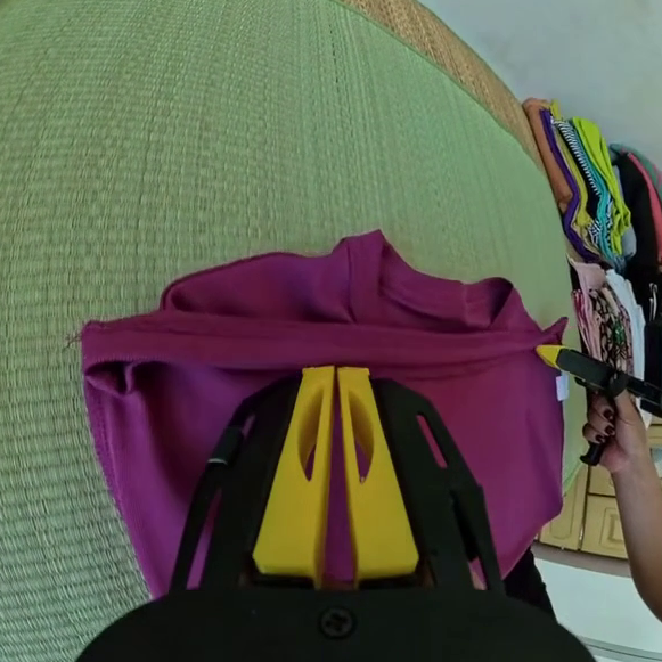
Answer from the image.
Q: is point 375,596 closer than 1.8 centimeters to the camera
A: No.
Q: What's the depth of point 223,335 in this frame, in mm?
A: Estimated at 179 millimeters.
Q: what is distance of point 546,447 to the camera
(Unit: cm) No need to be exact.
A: It's roughly 43 centimeters from the lens.
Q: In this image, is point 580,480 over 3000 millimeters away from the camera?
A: No.
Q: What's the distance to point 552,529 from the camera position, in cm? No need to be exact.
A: About 152 centimeters.
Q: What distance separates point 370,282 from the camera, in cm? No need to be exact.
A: I'd estimate 25 centimeters.
